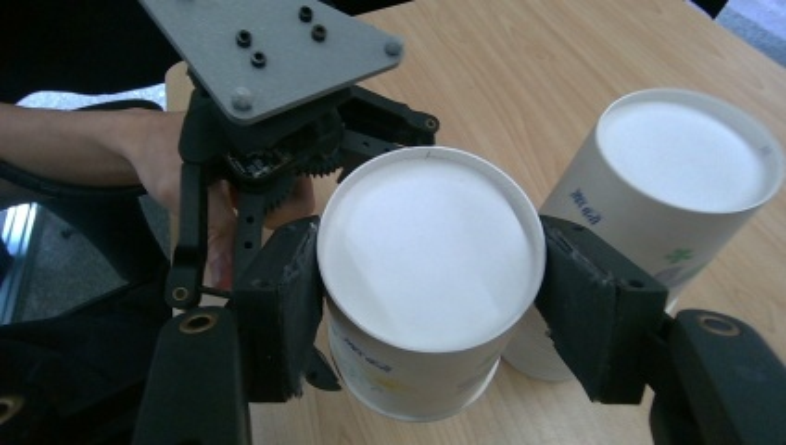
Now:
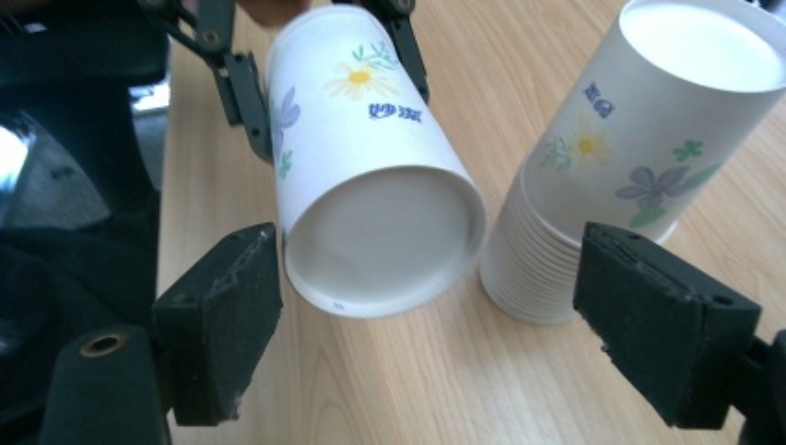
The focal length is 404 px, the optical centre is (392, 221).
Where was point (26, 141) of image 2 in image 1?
[34, 206]
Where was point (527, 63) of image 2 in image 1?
[515, 103]
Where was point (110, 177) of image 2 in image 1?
[119, 248]
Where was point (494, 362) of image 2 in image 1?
[512, 423]
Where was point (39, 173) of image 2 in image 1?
[50, 234]
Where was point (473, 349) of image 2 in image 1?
[491, 414]
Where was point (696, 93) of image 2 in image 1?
[679, 213]
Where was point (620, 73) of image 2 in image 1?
[603, 188]
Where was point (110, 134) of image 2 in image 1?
[115, 210]
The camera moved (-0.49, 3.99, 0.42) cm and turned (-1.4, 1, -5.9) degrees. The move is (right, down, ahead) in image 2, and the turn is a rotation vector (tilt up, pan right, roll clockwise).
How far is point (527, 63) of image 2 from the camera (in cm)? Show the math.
Same point in image 1: (515, 103)
Lens distortion: small
Without the rotation = (515, 103) rotated by (1.4, -1, 5.9) degrees = (520, 106)
Parallax in y = 106 − 63 = 43 px
Pixels from centre = 106 − 221 = -115 px
Depth = (focal length × move down − pixels from centre × move ahead) / parallax = (404 × 3.99 − (-115) × 0.42) / 43 = (1611.96 − (-48.3)) / 43 = 1660.26 / 43 = 38.6 cm
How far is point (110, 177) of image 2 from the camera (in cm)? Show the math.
Same point in image 1: (119, 248)
Lens distortion: small
Without the rotation = (119, 248) rotated by (1.4, -1, 5.9) degrees = (108, 210)
Parallax in y = 210 − 177 = 33 px
Pixels from centre = 210 − 221 = -11 px
Depth = (focal length × move down − pixels from centre × move ahead) / parallax = (404 × 3.99 − (-11) × 0.42) / 33 = (1611.96 − (-4.62)) / 33 = 1616.58 / 33 = 49.0 cm
